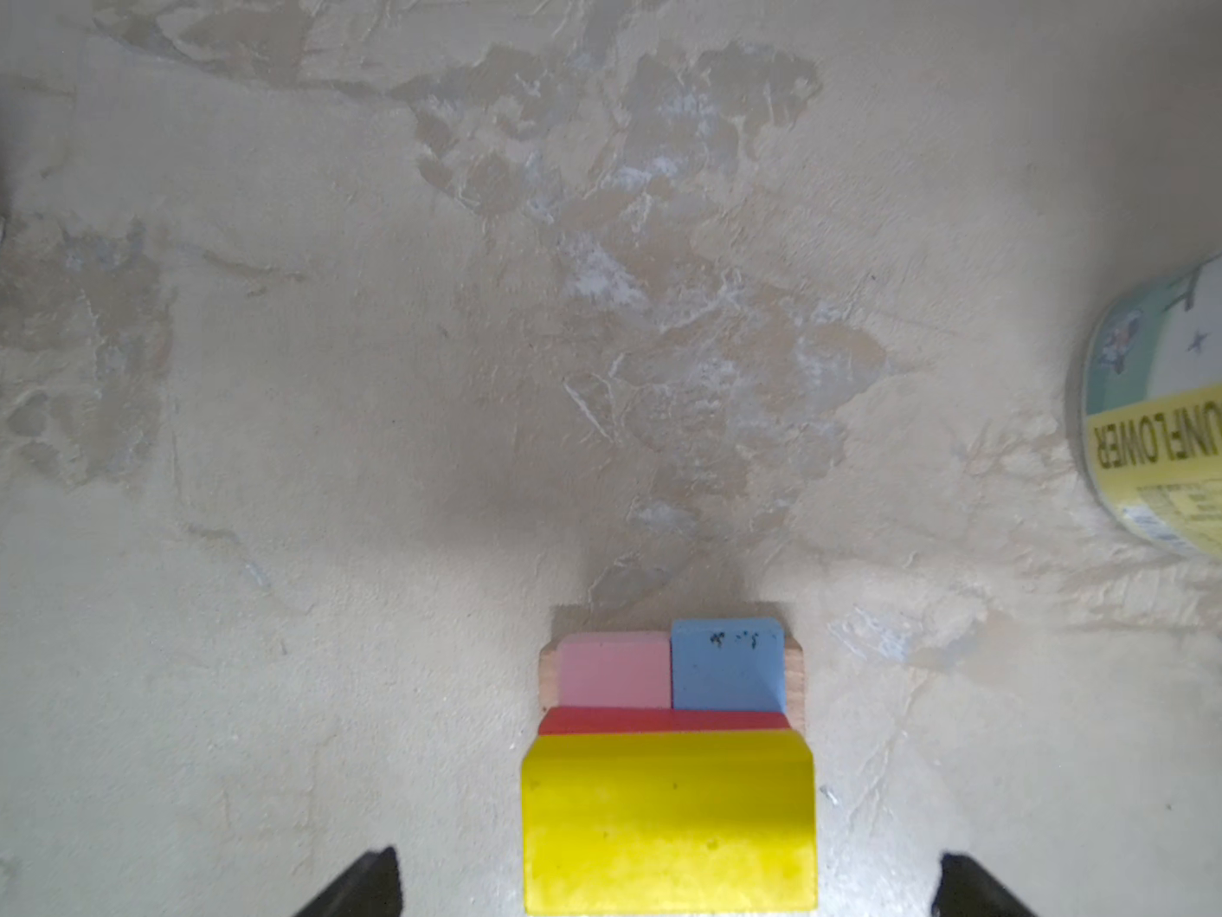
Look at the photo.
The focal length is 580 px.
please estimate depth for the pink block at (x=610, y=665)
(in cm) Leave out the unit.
15.0

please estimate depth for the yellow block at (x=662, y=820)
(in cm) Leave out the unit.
11.8

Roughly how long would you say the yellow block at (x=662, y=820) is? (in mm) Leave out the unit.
59

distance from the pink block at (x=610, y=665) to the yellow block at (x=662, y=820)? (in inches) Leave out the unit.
1.6

